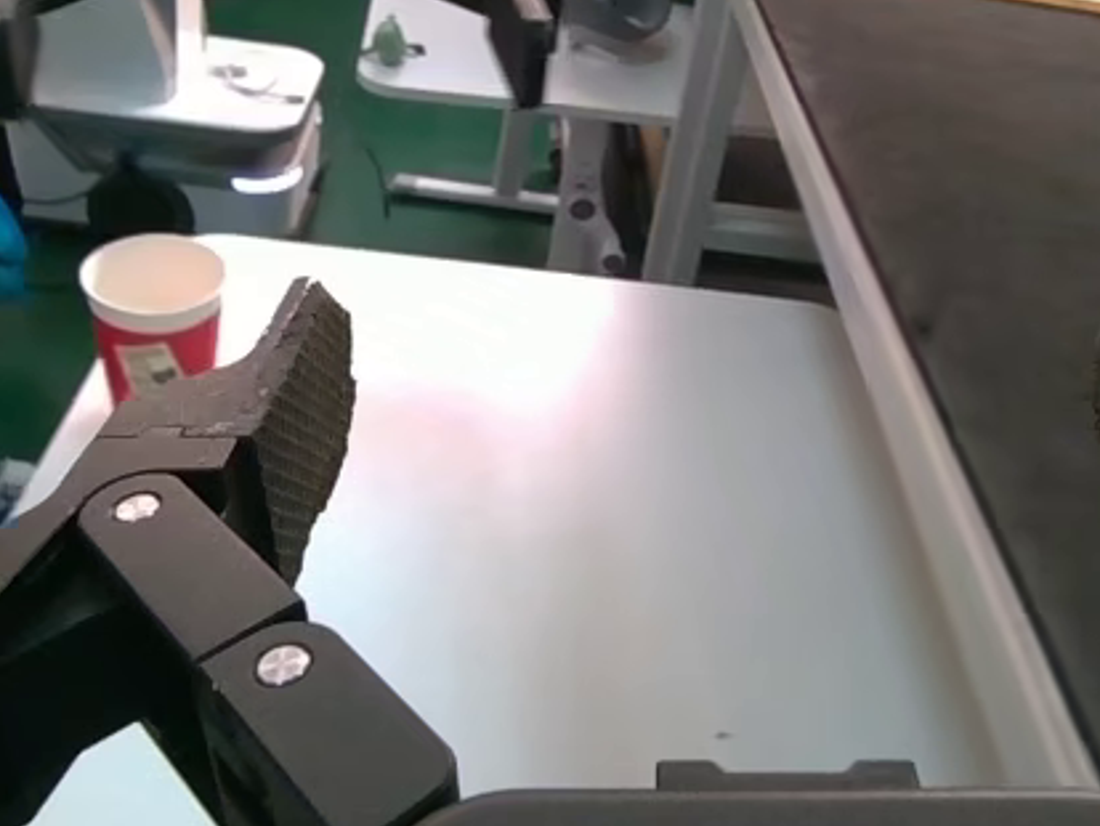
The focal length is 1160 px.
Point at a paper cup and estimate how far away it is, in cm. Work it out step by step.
Position in the image: (152, 277)
Edge pixels: (95, 328), (221, 295)
Apparent span = √((221 - 95)² + (328 - 295)²) = 130 px
Real span ≈ 7.5 cm
Depth = focal length · real span / apparent span = 1160 · 7.5 / 130 = 66.9 cm
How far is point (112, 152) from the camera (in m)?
2.007
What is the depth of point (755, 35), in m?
0.950
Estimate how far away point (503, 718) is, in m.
0.593
